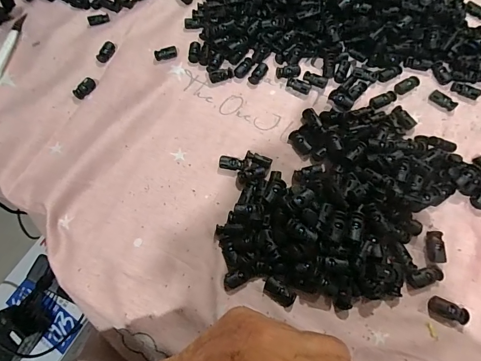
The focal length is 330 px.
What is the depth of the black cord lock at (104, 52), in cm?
40.8
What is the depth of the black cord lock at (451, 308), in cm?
27.2
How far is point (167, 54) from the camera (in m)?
0.400
